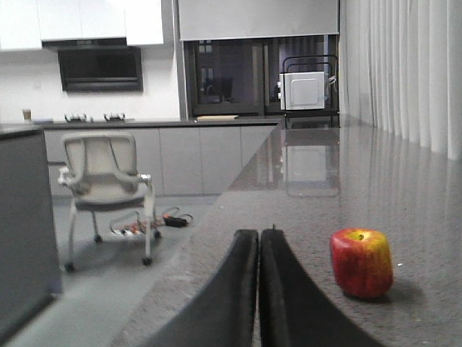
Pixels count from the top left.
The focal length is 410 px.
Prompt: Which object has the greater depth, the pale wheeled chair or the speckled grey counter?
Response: pale wheeled chair

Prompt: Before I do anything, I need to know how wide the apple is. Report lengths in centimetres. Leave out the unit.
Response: 6.2

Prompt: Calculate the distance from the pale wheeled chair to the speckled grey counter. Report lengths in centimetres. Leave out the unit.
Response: 238.2

